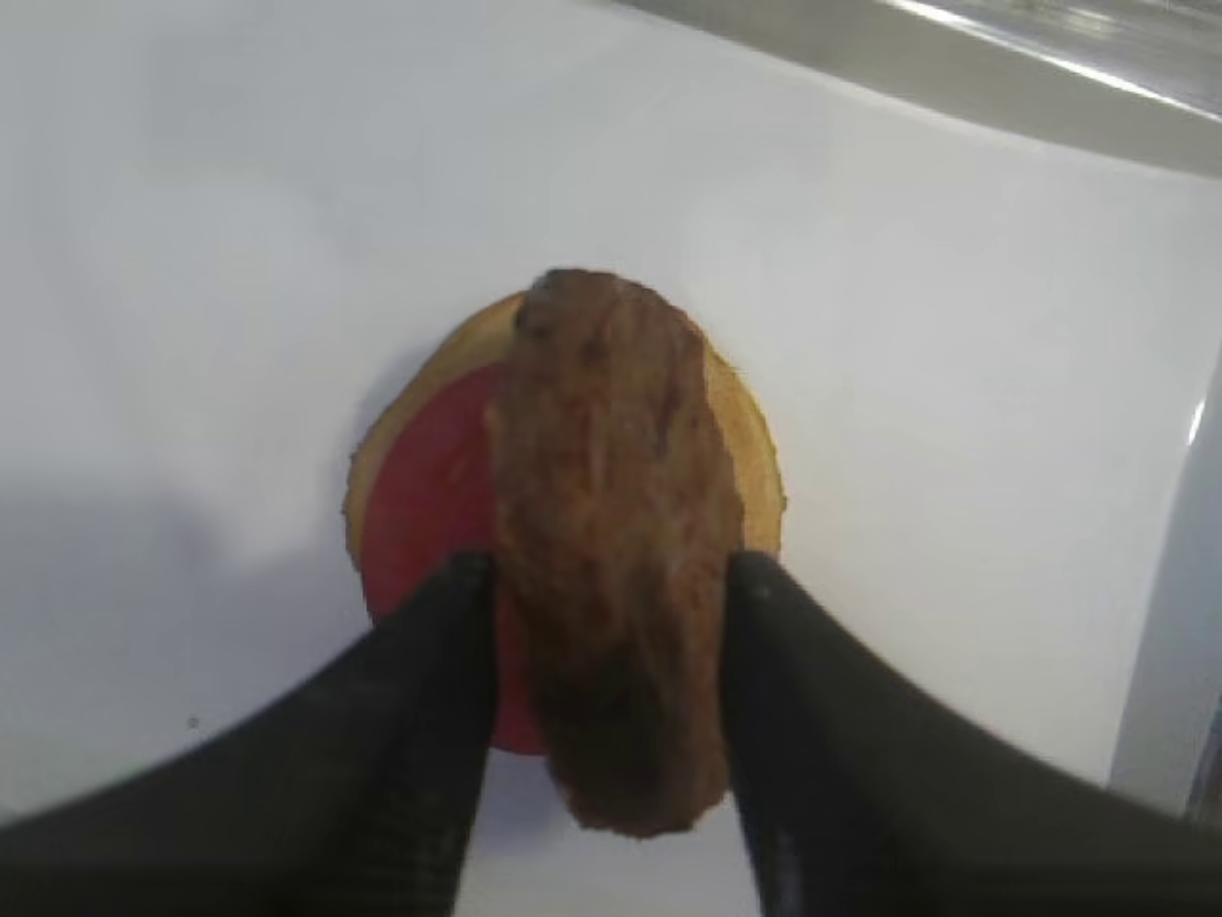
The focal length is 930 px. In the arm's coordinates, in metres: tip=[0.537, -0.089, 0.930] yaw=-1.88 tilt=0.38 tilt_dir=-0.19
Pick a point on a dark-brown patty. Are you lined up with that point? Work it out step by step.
Dark-brown patty: at (615, 556)
Where the gripper would land: (612, 621)
Gap right in the picture ≈ 0.001 m
Gap up in the picture ≈ 0.011 m
Picture right, in the arm's axes = (cos(yaw), sin(yaw)) = (cos(-1.88), sin(-1.88)) = (-0.304, -0.953)
Picture up, in the arm's axes = (-sin(yaw), cos(yaw)) = (0.953, -0.304)
Move = gap right × picture right + gap up × picture up = 0.001 × (-0.304, -0.953) + 0.011 × (0.953, -0.304) = (0.010, -0.004) m
Goal = tip + move = (0.537, -0.089) + (0.010, -0.004) = (0.547, -0.093) m
Distance to move = √(0.010² + (-0.004)²) = 0.011 m
Lined up (within 0.02 m)? 0.011 < 0.02, so yes
